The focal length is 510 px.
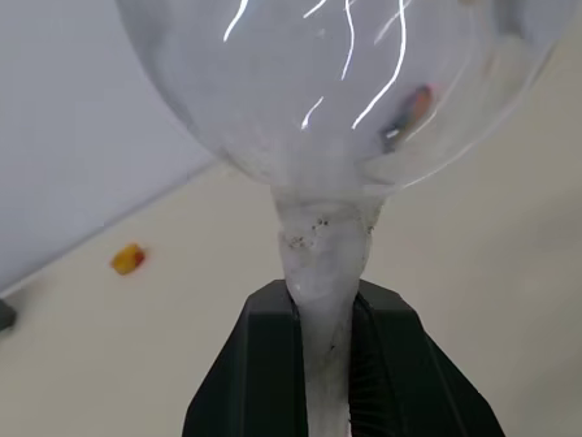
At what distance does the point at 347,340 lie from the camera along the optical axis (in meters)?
0.082

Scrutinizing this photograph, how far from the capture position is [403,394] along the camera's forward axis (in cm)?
6.4

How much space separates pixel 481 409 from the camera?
66 millimetres

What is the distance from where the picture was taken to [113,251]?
50.2cm

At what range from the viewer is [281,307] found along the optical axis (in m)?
0.077

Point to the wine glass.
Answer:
[348,52]

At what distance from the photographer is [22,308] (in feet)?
1.697

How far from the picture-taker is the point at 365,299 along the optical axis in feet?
0.265

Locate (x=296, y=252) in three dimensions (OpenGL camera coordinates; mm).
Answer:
(1, -5, -80)

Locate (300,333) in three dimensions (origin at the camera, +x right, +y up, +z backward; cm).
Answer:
(0.1, -1.7, -7.3)

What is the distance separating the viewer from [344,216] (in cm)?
7.7
